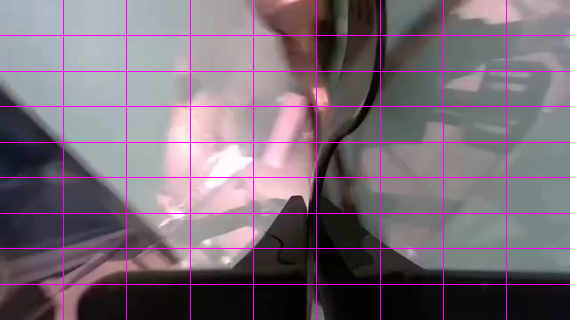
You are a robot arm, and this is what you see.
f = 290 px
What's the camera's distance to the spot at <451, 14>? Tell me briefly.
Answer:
It's about 9.8 centimeters away.
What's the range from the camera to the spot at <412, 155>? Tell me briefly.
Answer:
The depth is 12.2 centimeters.
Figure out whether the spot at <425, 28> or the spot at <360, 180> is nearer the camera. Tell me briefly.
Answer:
Closer: the spot at <425, 28>
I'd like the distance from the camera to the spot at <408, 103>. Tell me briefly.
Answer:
The spot at <408, 103> sits about 11.5 centimeters away.
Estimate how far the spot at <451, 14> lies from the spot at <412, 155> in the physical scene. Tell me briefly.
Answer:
I get 5.4 centimeters.
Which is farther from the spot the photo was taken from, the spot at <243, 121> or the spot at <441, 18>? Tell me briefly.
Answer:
The spot at <243, 121> is deeper.
